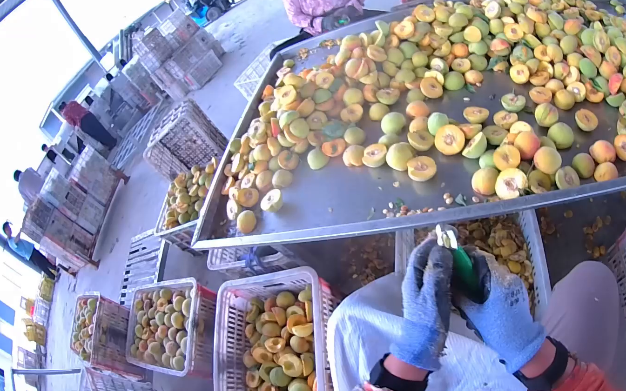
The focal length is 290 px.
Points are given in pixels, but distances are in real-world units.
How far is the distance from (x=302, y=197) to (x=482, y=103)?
53.6 cm

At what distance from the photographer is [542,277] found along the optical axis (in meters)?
0.446

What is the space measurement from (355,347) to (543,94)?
0.728 metres

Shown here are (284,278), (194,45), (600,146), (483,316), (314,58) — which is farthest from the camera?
(194,45)

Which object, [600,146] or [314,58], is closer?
[600,146]

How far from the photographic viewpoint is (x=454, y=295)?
256 millimetres

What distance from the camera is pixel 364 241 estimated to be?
3.354 ft

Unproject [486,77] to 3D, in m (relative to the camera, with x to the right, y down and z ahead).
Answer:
(0.505, -0.362, 0.688)

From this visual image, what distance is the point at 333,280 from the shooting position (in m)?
0.978

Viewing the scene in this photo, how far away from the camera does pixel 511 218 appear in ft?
2.214

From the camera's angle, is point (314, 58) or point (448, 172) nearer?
point (448, 172)

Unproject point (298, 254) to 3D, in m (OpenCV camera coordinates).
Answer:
(-0.055, 0.209, 1.007)

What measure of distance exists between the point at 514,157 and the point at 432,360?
432 millimetres

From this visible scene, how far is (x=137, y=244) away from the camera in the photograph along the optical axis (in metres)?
1.735

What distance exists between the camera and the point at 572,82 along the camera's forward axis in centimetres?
48.2

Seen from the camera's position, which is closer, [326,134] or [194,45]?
[326,134]

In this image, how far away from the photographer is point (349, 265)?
1.022 meters

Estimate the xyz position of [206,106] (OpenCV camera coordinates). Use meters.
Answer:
(-1.255, -1.003, 3.008)

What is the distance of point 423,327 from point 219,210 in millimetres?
749

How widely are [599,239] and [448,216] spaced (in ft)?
2.303

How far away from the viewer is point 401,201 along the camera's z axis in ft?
1.936

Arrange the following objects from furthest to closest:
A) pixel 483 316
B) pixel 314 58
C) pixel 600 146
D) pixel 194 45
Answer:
1. pixel 194 45
2. pixel 314 58
3. pixel 600 146
4. pixel 483 316

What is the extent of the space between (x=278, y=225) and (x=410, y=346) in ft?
1.745
